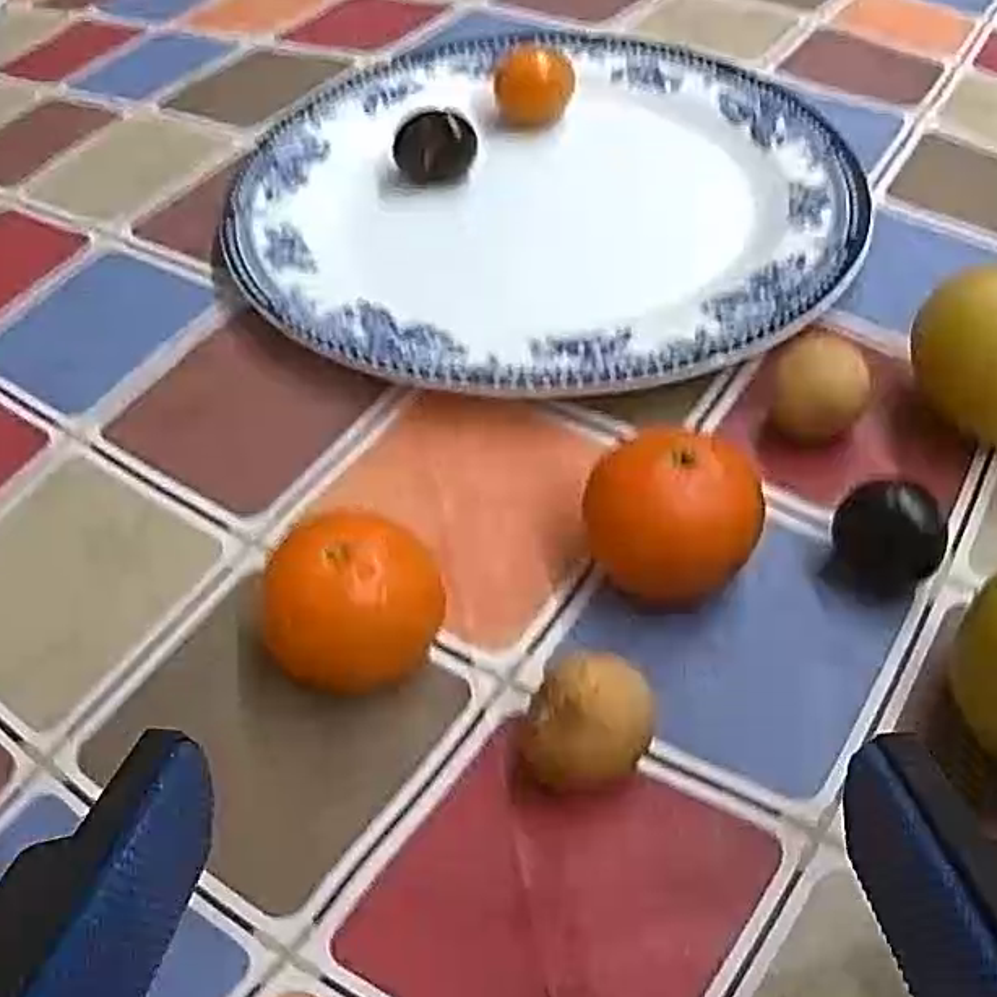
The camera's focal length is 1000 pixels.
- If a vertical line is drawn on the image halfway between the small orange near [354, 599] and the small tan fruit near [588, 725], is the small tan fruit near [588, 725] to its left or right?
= right
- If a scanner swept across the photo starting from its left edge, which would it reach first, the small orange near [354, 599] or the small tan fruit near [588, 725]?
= the small orange
